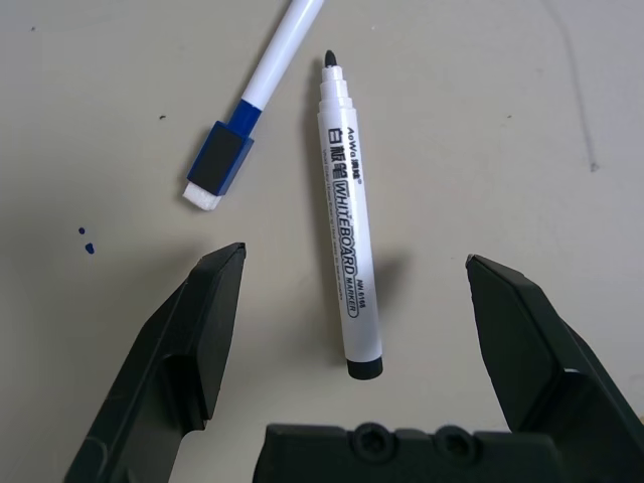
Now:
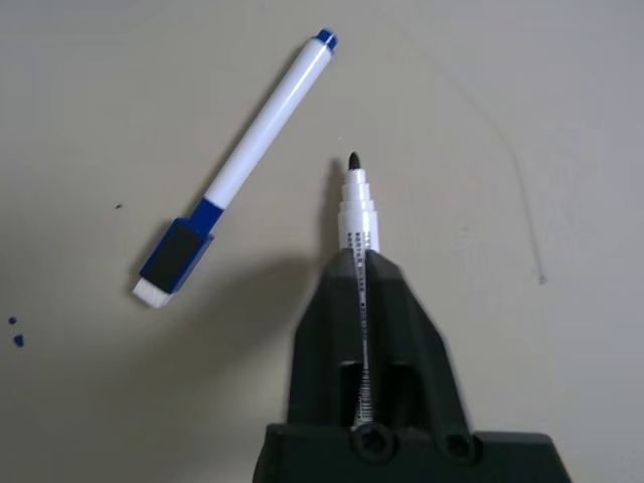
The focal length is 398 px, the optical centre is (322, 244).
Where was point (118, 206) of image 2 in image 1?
[161, 117]
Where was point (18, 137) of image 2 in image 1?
[63, 54]
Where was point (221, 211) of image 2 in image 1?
[260, 112]
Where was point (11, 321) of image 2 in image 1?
[81, 231]
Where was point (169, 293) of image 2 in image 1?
[216, 195]
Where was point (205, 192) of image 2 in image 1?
[242, 95]
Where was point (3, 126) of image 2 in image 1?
[48, 44]
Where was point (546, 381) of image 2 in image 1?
[594, 268]
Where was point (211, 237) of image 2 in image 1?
[252, 140]
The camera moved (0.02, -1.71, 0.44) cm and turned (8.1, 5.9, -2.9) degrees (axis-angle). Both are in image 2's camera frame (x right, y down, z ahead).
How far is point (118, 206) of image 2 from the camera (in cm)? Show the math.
Match in image 1: (161, 117)
Lens distortion: small
Without the rotation = (161, 117) rotated by (-8.1, -5.9, 2.9) degrees = (123, 163)
Disparity in y = 163 - 206 = -43 px
Pixels from centre = 163 - 244 = -81 px
Depth = (focal length * move down - pixels from centre * move ahead) / disparity = (398 * (-1.71) - (-81) * 0.44) / (-43) = (-680.58 - (-35.64)) / (-43) = -644.94 / (-43) = 15.0 cm
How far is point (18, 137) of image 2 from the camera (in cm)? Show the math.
Match in image 1: (63, 54)
Lens distortion: small
Without the rotation = (63, 54) rotated by (-8.1, -5.9, 2.9) degrees = (27, 94)
Disparity in y = 94 - 137 = -43 px
Pixels from centre = 94 - 244 = -150 px
Depth = (focal length * move down - pixels from centre * move ahead) / disparity = (398 * (-1.71) - (-150) * 0.44) / (-43) = (-680.58 - (-66)) / (-43) = -614.58 / (-43) = 14.3 cm
